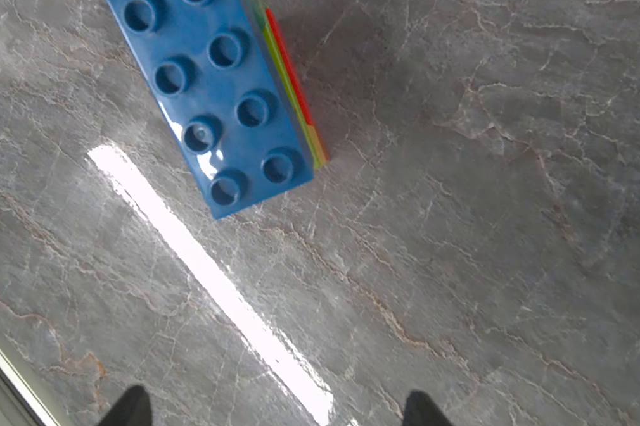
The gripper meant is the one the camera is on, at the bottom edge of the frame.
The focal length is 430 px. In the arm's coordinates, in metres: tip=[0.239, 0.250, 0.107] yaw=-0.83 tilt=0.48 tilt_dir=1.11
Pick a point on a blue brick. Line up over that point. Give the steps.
Blue brick: pixel (183, 13)
Going straight down, the gripper lands at: (313, 287)
Gap right in the image ~ -0.024 m
Gap up in the image ~ 0.087 m
Image right, in the arm's axes = (cos(yaw), sin(yaw)) = (cos(-0.83), sin(-0.83)) = (0.675, -0.738)
Image up, in the arm's axes = (-sin(yaw), cos(yaw)) = (0.738, 0.675)
Move = gap right * image right + gap up * image up = -0.024 * (0.675, -0.738) + 0.087 * (0.738, 0.675) = (0.048, 0.076) m
Goal = tip + move = (0.239, 0.250) + (0.048, 0.076) = (0.287, 0.326) m
Length of the move = sqrt(0.048**2 + 0.076**2) = 0.090 m
Lined up already (within 0.02 m)? 0.090 >= 0.02, so no
